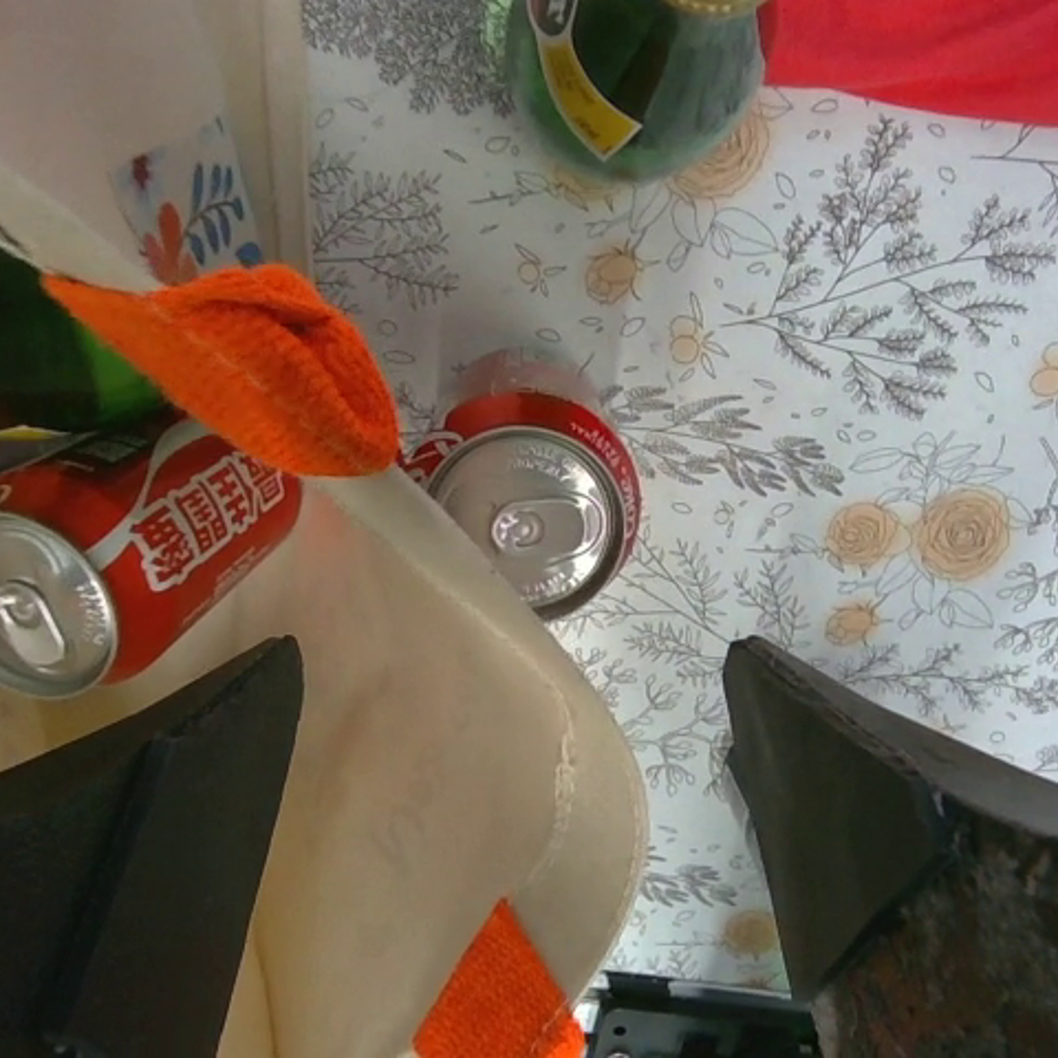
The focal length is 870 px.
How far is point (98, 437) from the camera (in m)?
0.25
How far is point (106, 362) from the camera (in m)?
0.22
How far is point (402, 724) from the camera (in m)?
0.26
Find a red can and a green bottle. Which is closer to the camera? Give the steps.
Red can: pixel (76, 567), depth: about 21.7 cm
Green bottle: pixel (633, 87), depth: about 18.0 cm
Compare the depths: 18.0 < 21.7
Closer: green bottle
